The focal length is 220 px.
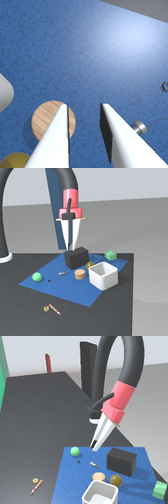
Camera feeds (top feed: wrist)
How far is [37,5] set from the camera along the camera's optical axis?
269mm

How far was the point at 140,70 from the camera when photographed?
0.891 feet

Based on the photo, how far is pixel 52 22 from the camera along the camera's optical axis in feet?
0.88

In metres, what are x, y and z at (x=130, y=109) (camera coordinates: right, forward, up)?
(0.053, 0.266, -0.029)

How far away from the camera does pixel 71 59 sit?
266mm

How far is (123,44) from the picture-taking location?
0.896 feet

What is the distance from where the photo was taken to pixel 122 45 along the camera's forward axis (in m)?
0.27

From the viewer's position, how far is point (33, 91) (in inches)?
10.16

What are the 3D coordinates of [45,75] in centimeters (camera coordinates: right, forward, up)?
(-4.5, 26.1, 1.0)

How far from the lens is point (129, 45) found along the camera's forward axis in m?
0.27

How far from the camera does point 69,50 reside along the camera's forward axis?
0.27 m

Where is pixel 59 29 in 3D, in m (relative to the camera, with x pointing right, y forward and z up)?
(-0.030, 0.268, 0.067)
